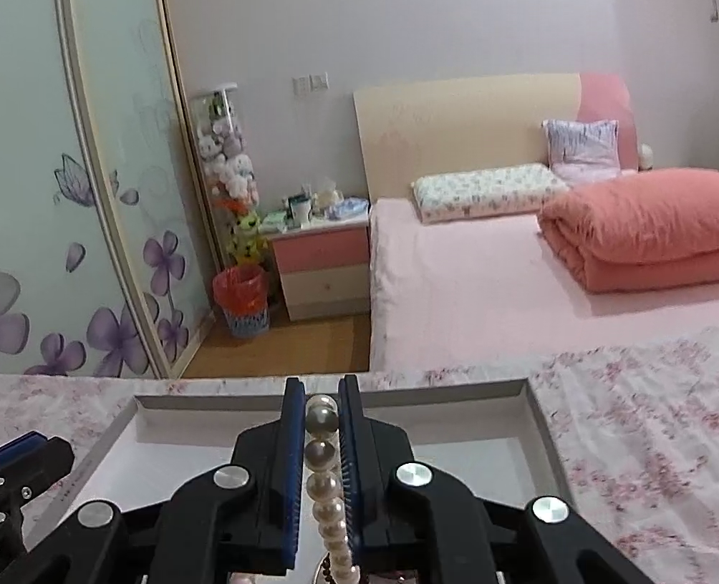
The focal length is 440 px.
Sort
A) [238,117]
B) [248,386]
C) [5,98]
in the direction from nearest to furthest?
[248,386] → [5,98] → [238,117]

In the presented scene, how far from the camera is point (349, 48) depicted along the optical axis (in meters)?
1.94

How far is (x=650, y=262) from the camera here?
3.190 feet

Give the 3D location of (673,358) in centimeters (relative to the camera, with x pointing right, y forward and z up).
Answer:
(29.3, 33.1, -6.3)

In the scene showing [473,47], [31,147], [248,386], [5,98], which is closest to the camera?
[248,386]

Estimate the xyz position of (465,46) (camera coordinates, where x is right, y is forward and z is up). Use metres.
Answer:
(0.546, 1.906, 1.202)

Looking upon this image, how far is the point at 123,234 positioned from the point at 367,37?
4.789 ft

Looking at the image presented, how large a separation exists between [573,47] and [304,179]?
161.5cm

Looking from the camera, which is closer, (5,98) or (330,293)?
(5,98)

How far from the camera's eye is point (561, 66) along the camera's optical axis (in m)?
1.90

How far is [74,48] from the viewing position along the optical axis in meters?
1.14

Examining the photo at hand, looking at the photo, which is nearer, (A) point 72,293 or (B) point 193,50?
(A) point 72,293

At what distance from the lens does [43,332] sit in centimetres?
105.4

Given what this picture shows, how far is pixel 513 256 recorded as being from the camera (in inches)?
53.31

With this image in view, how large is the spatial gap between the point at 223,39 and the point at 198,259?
1.17m

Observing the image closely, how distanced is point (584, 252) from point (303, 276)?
129.3cm

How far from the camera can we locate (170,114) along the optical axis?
6.294 feet

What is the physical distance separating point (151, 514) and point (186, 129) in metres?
2.33

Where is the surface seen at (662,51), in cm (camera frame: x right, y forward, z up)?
(176.6, 178.8, 133.0)

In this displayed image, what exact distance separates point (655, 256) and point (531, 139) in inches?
48.79

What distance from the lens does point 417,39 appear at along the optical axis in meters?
1.90

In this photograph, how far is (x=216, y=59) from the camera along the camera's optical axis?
1961 millimetres

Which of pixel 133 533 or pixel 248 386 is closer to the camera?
pixel 133 533
